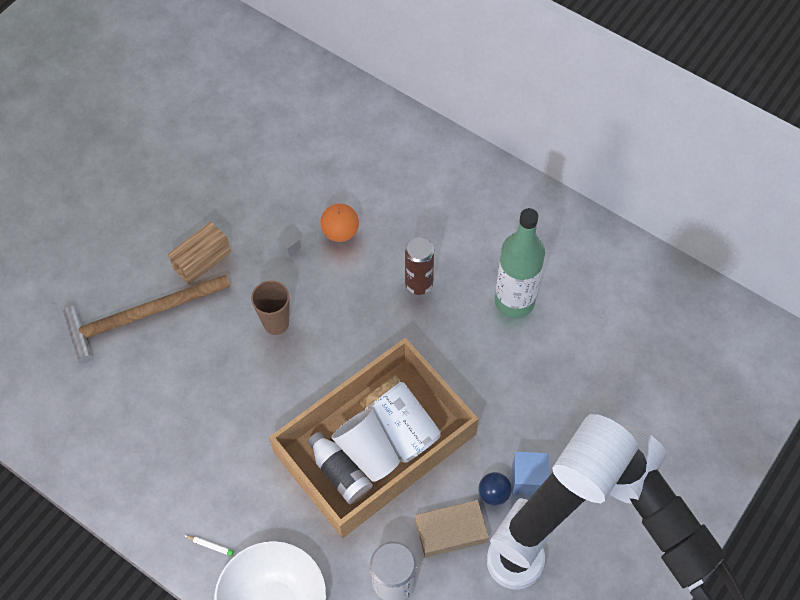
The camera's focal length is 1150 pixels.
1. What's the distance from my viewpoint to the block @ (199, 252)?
About 2.15 m from the camera.
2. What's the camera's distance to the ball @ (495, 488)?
It's 1.94 m away.
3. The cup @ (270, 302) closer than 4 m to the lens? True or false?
True.
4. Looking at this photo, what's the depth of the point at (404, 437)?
Around 1.94 m.
